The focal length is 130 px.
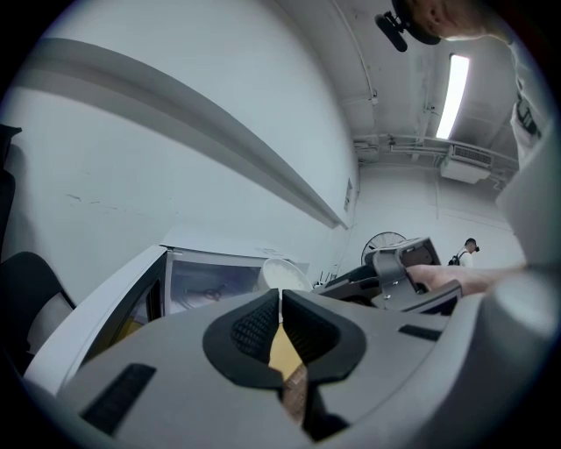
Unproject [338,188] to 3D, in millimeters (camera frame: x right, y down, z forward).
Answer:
(830, -498, 1760)

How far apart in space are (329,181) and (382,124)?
182.6 centimetres

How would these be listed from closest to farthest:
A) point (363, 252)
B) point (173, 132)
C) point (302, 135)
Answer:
1. point (173, 132)
2. point (302, 135)
3. point (363, 252)

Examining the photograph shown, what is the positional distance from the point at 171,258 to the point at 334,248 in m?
2.605

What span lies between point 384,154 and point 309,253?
2.892 m

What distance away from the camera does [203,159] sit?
586mm

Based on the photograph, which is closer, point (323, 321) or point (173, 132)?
point (323, 321)

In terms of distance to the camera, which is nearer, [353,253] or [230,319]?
[230,319]

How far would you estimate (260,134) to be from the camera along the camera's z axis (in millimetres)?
625

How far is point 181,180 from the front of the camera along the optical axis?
524 millimetres

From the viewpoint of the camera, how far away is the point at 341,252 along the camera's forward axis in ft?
8.554

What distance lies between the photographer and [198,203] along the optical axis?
60.6 centimetres

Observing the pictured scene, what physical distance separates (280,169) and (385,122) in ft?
7.818

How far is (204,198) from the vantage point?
2.056 feet

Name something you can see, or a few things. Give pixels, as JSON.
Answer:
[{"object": "bowl", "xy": [279, 274]}]

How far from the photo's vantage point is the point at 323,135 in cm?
120.9

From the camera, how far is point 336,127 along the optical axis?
1.494 m

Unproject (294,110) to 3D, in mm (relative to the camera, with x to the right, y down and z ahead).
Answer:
(109, -853, 808)
